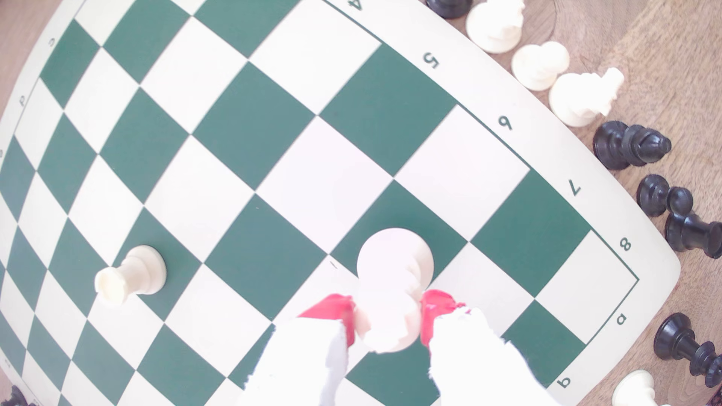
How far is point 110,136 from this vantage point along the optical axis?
6.60 inches

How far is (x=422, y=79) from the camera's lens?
0.531 ft

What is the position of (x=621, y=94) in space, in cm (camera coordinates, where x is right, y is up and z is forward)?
(9.9, 4.8, 16.1)

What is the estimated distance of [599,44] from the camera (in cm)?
15.8

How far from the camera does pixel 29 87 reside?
16.6cm

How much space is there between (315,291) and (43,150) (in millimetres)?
158

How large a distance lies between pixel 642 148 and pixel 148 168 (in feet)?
0.612

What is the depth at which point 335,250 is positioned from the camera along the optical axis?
17.0 cm

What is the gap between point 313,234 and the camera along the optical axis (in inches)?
6.67

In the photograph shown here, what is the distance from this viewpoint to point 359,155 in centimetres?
16.6

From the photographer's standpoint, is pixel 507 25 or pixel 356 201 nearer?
pixel 507 25

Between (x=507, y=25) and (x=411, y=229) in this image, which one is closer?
(x=507, y=25)

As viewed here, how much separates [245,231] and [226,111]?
0.047 m

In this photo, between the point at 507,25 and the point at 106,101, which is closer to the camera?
the point at 507,25

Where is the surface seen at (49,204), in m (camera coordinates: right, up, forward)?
(-0.164, 0.004, 0.172)

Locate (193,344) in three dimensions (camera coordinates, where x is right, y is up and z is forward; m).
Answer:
(-0.080, -0.057, 0.177)

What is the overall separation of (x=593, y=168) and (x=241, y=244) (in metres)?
0.139

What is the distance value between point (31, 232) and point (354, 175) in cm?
17.8

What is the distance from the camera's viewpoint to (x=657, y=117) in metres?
0.161

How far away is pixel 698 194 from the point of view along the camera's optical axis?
0.164m

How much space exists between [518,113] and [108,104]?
0.172m
